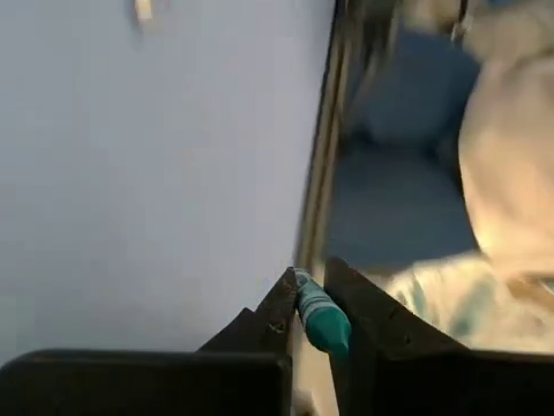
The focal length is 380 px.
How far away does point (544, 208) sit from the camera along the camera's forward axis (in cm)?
52.8

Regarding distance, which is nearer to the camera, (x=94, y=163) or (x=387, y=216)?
(x=94, y=163)

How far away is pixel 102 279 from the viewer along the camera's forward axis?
0.181m

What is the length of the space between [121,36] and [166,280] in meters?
0.127

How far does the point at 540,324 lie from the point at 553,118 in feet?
3.988

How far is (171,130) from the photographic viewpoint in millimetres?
199

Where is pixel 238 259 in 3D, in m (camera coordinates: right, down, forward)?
(-0.025, 0.032, 0.233)

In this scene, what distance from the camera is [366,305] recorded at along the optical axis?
0.246 feet

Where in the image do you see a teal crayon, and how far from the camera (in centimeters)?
(317, 320), 7.4 centimeters

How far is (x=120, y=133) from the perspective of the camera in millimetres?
182

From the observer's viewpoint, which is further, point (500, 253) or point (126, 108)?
point (500, 253)

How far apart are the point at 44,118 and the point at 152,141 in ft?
0.165

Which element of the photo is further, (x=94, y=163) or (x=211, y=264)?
(x=211, y=264)

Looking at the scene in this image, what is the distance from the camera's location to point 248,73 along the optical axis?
228 mm

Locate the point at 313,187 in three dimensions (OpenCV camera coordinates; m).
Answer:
(0.025, -0.014, 0.269)

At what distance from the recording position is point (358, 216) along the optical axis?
0.518 meters

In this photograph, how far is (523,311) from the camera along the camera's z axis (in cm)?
147.8

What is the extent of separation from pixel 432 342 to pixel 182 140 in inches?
6.77
